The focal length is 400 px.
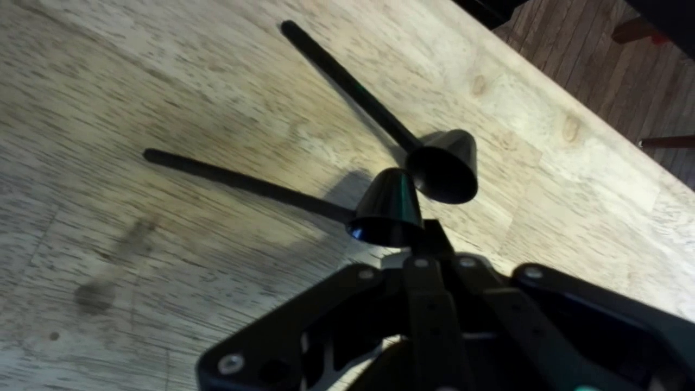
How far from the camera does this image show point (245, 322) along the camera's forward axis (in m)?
0.176

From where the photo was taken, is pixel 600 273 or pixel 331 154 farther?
pixel 600 273

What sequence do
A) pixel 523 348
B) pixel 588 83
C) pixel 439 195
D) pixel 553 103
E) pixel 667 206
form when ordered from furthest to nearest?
1. pixel 588 83
2. pixel 667 206
3. pixel 553 103
4. pixel 439 195
5. pixel 523 348

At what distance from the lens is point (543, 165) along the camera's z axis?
0.226 metres

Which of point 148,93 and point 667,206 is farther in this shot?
point 667,206

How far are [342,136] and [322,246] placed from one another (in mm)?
52

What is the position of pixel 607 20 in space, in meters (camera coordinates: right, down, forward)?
(0.932, -0.643, 1.444)

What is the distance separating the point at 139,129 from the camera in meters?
0.160

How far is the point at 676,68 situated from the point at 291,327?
204.4 centimetres

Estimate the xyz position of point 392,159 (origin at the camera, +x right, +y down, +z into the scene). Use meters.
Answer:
(0.021, -0.019, 0.195)

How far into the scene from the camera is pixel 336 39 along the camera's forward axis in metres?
0.183

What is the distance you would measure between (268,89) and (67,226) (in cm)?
9.6

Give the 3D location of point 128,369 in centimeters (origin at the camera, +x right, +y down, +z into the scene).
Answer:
(-9.0, 6.9, 16.2)

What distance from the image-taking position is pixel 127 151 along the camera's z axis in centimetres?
15.9

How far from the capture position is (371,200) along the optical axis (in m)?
0.164

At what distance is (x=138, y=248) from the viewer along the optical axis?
0.161m

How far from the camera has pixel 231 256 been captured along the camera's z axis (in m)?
0.173

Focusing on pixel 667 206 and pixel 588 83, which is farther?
pixel 588 83

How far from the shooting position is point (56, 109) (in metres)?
0.151

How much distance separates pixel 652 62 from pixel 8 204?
1.959 m

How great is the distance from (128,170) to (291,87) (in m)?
0.076

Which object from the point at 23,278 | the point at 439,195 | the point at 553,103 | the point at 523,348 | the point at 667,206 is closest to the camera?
the point at 523,348

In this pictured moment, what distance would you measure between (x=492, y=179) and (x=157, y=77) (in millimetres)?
168
